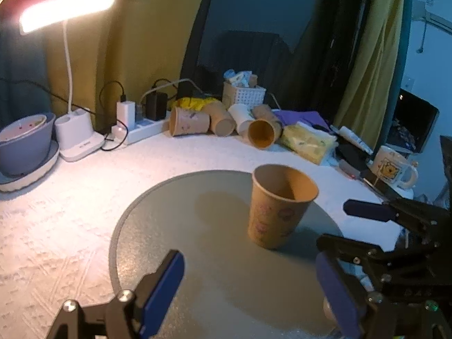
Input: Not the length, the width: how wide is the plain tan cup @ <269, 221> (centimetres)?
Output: It's about 6.1 centimetres across.
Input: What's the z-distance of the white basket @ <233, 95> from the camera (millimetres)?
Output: 535 millimetres.
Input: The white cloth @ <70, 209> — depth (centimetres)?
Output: 22.4 centimetres or so.
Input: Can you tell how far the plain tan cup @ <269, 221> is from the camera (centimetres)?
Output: The camera is 22.1 centimetres from the plain tan cup @ <269, 221>.
